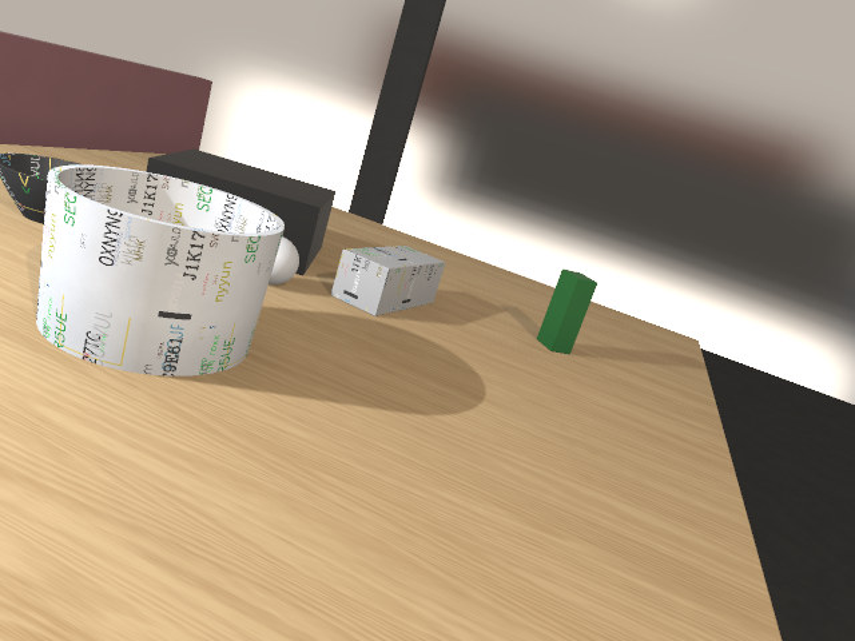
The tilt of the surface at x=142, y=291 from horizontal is 88 deg.
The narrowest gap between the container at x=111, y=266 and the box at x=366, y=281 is 14.1 centimetres.
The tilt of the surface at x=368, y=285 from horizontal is 90 deg.
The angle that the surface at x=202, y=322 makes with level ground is 88 deg.
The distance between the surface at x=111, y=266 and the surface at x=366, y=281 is 26.7 centimetres.
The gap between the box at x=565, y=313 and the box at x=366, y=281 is 11.1 centimetres.
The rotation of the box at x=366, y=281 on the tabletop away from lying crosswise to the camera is 61 deg.
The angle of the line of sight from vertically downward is 73 deg.
